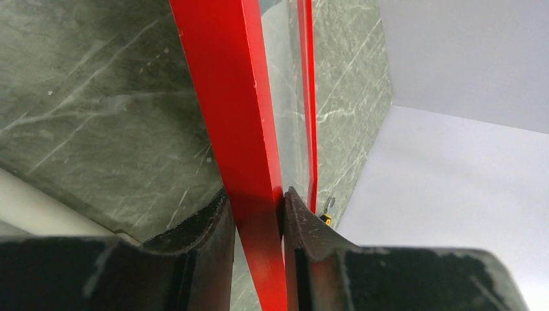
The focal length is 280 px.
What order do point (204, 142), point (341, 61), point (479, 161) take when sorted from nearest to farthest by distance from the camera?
1. point (204, 142)
2. point (341, 61)
3. point (479, 161)

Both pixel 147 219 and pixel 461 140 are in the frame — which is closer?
pixel 147 219

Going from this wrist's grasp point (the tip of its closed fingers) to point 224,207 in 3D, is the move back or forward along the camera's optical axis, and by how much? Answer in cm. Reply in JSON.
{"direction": "back", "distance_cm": 4.1}

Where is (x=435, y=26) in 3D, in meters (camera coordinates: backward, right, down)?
(-0.568, 0.332, -0.269)

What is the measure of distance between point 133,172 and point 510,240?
0.837 meters

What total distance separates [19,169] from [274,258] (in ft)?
0.604

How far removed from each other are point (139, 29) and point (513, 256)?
2.865ft

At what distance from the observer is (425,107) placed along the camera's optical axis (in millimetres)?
855

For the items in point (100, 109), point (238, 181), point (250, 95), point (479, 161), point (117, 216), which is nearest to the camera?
point (250, 95)

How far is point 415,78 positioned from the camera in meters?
0.747

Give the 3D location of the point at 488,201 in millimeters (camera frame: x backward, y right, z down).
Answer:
(-716, 556, 115)

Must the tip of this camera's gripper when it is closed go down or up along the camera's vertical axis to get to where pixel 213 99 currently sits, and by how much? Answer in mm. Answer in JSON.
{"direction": "up", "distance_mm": 38}

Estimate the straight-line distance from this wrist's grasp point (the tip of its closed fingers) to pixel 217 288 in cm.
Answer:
6.8

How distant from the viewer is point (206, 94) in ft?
0.323

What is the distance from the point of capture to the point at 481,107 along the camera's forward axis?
736 millimetres

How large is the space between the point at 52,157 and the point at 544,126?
0.975 metres

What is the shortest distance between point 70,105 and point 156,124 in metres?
0.071

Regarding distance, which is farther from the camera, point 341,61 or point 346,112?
point 346,112

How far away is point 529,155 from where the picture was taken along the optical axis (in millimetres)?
711

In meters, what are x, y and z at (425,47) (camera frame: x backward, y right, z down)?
(-0.634, 0.347, -0.251)

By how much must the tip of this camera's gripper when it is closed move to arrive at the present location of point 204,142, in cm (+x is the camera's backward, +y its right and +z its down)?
(-16.3, -7.2, -3.4)

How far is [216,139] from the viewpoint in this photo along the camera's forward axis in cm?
10.8

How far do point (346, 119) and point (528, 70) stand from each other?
375mm

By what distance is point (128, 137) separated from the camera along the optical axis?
0.242m

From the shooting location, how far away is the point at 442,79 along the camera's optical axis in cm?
70.4

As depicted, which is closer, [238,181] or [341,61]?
[238,181]

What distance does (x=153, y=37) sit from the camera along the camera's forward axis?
23.3 cm
